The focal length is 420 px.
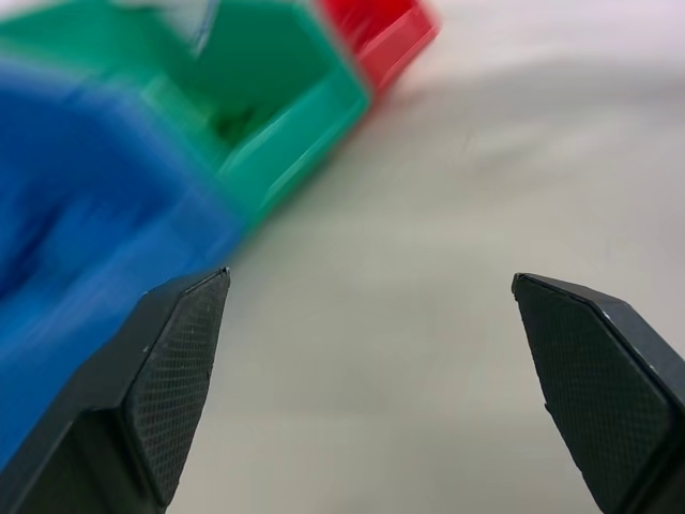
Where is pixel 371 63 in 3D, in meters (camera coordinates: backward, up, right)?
(-0.249, 0.116, 0.017)

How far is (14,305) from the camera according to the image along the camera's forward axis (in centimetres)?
18.1

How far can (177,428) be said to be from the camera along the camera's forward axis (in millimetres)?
70

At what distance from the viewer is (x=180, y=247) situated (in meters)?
0.152

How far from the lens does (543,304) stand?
8.9cm

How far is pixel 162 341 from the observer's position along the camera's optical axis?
65 millimetres

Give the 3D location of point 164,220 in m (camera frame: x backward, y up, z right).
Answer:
(-0.150, 0.014, -0.064)

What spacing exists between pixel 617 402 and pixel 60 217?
0.226 metres

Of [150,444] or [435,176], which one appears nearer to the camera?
[150,444]

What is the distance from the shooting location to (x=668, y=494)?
0.058 metres

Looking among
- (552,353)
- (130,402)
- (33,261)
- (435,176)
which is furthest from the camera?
(435,176)

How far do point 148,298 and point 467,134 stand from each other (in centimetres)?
23.9

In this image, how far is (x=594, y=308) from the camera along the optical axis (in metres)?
0.073

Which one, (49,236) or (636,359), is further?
(49,236)

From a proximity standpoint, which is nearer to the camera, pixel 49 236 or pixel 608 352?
pixel 608 352

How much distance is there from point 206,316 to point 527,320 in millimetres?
71

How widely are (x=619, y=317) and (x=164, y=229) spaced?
0.137m

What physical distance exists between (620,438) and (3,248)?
0.793 ft

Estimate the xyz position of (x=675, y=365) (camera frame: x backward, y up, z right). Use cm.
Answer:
(-6.2, -1.6, 5.0)

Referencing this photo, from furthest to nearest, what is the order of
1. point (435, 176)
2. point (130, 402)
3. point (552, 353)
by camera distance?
point (435, 176) > point (552, 353) > point (130, 402)

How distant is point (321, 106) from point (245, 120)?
0.081 meters

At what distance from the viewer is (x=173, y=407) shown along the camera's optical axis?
6.9 centimetres

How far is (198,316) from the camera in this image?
81mm
